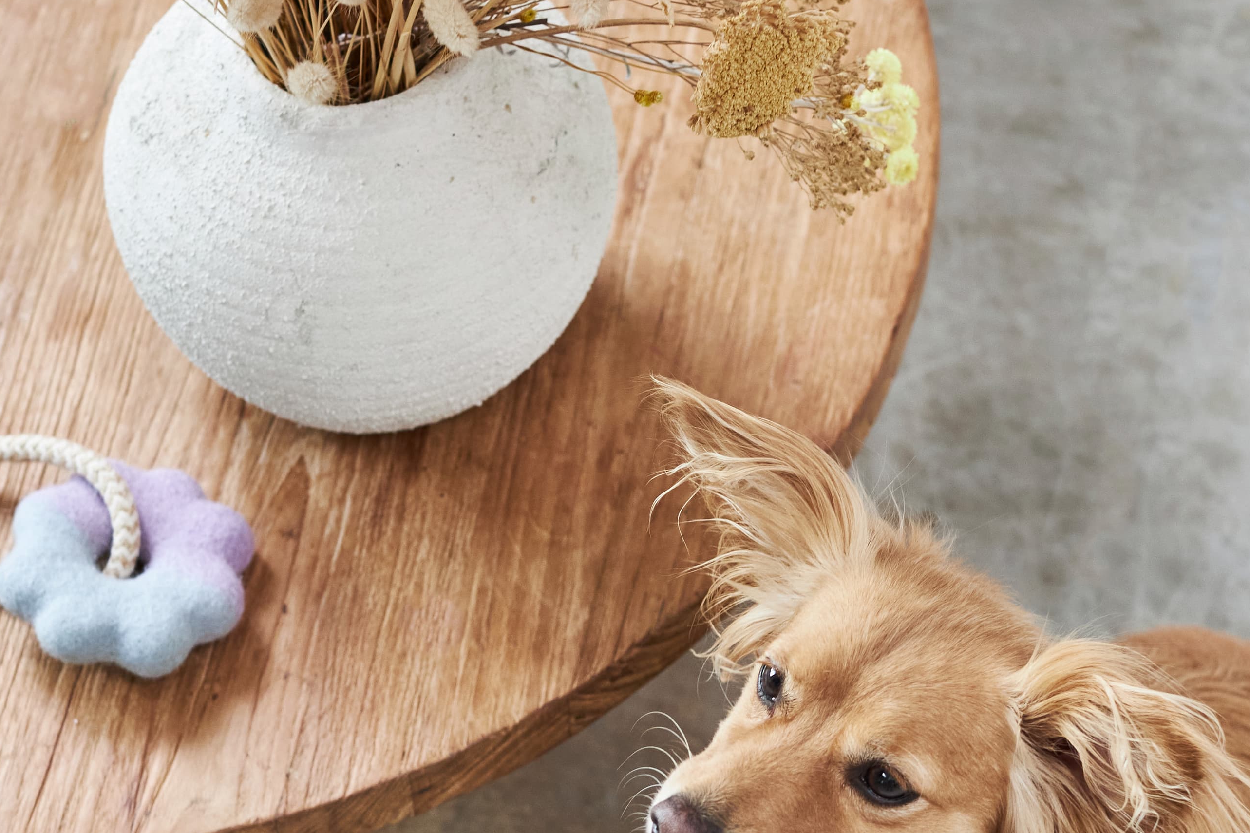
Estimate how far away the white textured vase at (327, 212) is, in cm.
121.5
